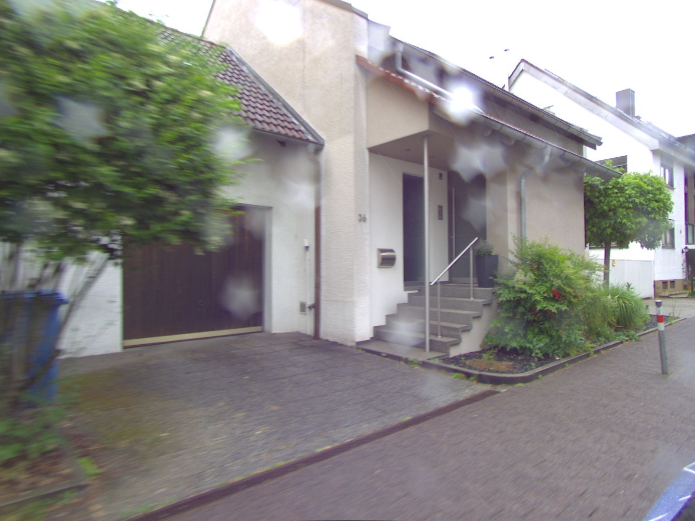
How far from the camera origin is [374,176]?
25.2 ft

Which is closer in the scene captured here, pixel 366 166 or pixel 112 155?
pixel 112 155

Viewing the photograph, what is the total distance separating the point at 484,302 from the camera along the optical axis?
700 centimetres

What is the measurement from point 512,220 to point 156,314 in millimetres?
6290

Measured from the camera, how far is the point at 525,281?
22.0 feet

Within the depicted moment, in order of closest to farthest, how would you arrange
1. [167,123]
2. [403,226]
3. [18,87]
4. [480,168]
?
[18,87] < [167,123] < [480,168] < [403,226]

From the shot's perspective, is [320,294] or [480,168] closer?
[320,294]

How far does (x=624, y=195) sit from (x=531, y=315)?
227 inches

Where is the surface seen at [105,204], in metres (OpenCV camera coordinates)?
(-1.47, -0.33, 2.64)

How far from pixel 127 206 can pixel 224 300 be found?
518cm

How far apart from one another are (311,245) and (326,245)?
19.3 inches

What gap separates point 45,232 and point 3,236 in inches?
7.8

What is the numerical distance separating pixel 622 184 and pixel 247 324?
30.5 ft

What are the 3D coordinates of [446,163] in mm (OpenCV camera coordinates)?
(1987, -1871, 8567)

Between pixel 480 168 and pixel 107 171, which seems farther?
pixel 480 168

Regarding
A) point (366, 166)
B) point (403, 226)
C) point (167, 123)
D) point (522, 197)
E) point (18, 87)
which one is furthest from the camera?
point (403, 226)

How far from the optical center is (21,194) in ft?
7.79

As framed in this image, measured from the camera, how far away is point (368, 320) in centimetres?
727

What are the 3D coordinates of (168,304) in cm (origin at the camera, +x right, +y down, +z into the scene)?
(-293, 70, 709)

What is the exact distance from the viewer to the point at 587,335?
795cm

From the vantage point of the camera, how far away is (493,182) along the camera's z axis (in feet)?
26.1

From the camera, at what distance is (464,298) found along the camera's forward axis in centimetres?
726

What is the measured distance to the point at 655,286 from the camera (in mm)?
18267
